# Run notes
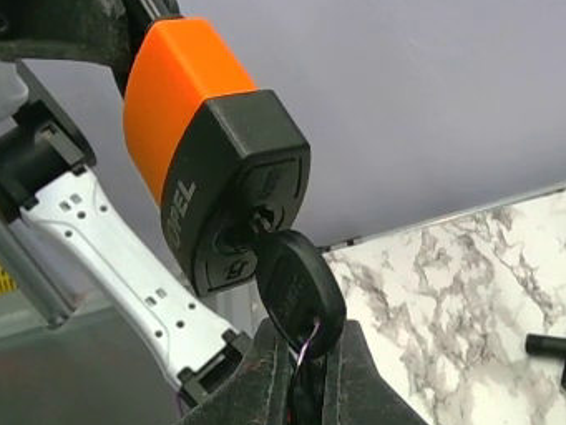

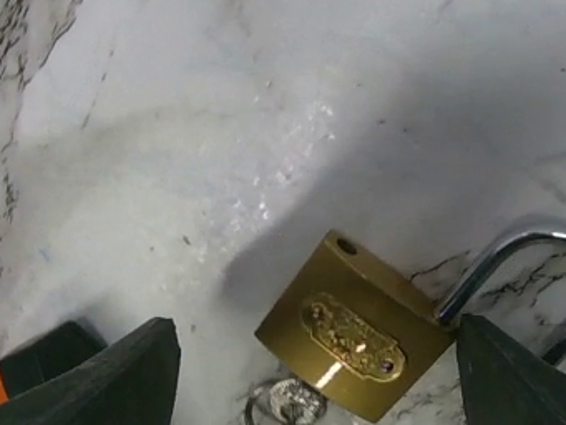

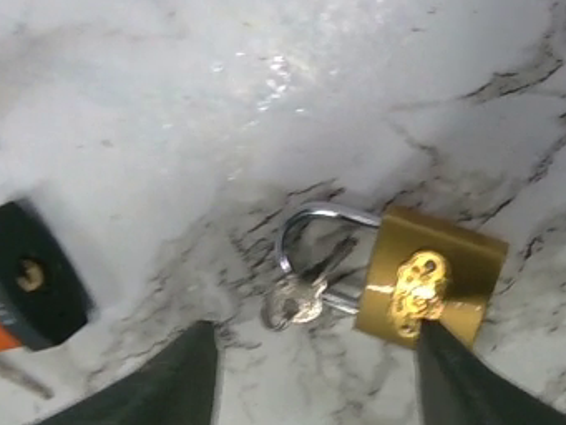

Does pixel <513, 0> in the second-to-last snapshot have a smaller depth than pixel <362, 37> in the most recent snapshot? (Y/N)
Y
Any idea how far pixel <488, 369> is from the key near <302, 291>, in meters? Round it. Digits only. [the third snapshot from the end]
0.55
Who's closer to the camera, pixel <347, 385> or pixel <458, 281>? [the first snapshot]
pixel <347, 385>
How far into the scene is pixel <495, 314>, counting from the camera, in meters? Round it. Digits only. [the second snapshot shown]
0.14
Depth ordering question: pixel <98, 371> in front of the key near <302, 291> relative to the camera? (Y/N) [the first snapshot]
N
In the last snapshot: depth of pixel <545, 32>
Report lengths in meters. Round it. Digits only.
0.14
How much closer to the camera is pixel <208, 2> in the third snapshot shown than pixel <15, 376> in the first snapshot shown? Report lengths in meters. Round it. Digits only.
0.63
